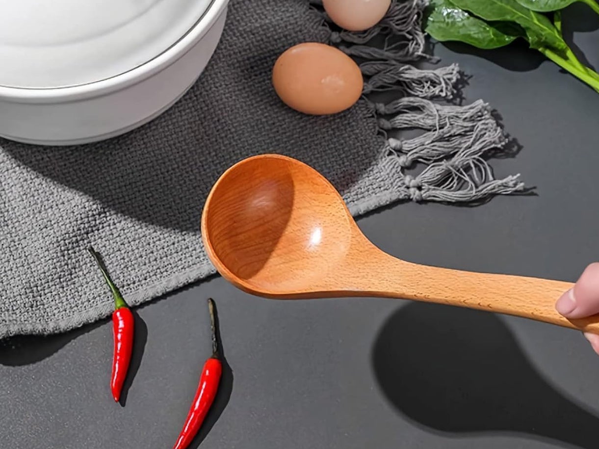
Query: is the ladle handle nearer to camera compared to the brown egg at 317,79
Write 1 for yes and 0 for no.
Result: 1
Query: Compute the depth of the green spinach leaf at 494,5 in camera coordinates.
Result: Around 77.3 centimetres
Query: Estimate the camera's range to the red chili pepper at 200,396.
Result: Around 71.2 centimetres
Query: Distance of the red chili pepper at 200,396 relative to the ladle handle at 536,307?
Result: Around 21.4 centimetres
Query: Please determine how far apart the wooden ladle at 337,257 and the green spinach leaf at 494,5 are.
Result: Around 21.0 centimetres
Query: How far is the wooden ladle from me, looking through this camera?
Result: Around 67.7 centimetres
